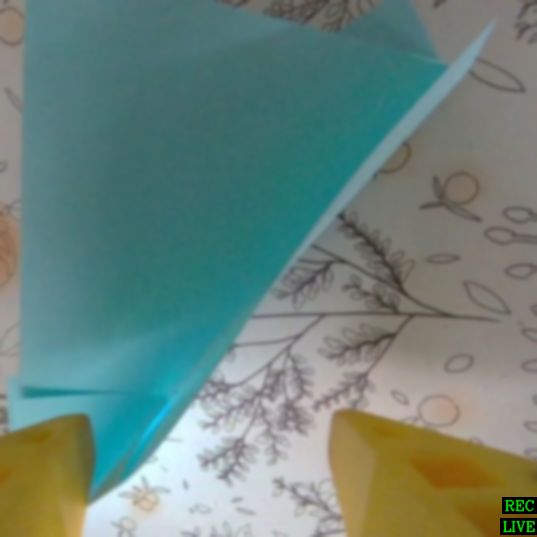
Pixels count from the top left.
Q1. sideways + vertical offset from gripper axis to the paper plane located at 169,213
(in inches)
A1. Move the gripper 0.4 in left and 1.4 in up.

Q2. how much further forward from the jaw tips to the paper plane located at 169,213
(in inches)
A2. Approx. 1.5 in.

